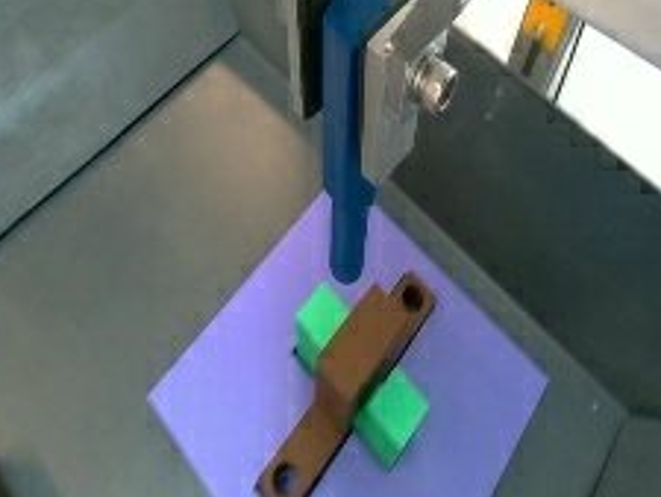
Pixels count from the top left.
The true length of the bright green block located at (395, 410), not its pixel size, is 5 cm.
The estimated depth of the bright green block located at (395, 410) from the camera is 31 cm.
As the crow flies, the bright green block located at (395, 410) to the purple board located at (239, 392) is 13 cm.
